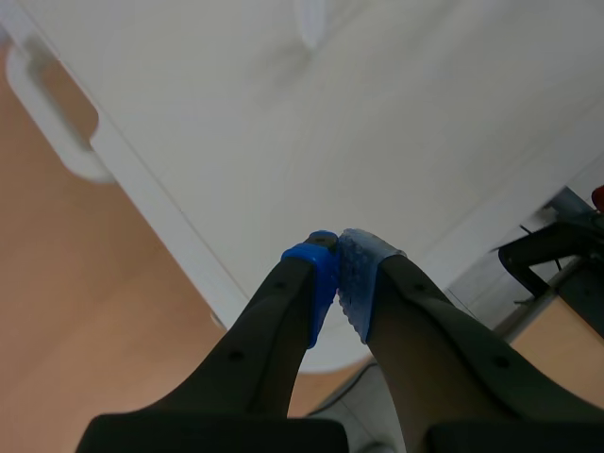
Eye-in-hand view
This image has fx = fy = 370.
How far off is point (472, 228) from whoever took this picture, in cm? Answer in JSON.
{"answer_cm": 19.3}
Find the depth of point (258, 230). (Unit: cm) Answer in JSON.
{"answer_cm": 21.2}
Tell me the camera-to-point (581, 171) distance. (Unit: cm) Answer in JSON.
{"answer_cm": 18.8}
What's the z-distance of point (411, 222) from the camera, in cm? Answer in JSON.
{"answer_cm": 19.9}
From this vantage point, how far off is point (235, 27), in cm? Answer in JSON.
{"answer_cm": 23.7}
